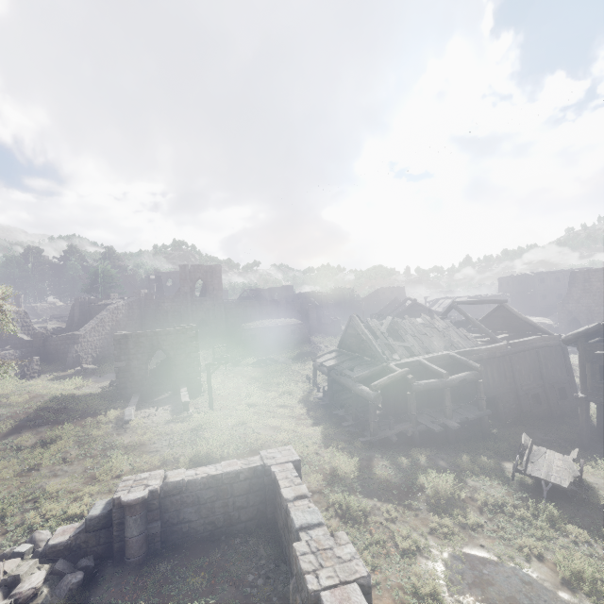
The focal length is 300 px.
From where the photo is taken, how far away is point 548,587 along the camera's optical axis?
28.2 ft

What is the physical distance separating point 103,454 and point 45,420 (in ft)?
20.5

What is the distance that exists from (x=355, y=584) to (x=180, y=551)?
655 cm

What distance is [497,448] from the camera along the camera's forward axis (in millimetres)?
16156

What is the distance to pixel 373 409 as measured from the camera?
647 inches

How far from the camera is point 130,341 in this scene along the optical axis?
22969 millimetres

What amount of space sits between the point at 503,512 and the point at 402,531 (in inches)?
173

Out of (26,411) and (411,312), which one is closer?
(26,411)

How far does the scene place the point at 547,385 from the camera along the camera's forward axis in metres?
21.5

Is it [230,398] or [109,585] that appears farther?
[230,398]

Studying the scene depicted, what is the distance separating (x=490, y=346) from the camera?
20.8 meters

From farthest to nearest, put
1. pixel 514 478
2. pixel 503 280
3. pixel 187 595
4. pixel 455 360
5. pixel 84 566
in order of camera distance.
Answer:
1. pixel 503 280
2. pixel 455 360
3. pixel 514 478
4. pixel 84 566
5. pixel 187 595

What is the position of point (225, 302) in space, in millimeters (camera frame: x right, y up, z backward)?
(-18337, -112, -72000)

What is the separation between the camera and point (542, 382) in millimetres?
21469

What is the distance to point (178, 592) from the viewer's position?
8242mm

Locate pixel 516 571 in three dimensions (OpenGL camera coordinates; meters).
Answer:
(6.48, -8.13, -9.11)

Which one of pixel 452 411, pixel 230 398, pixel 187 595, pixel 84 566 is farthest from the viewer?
pixel 230 398

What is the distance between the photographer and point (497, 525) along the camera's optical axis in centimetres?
1098

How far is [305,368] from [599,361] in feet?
75.4

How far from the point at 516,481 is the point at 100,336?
39404 mm

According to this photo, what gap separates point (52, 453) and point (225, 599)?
1213cm

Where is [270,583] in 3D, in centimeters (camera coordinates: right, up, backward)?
(-90, -799, -857)
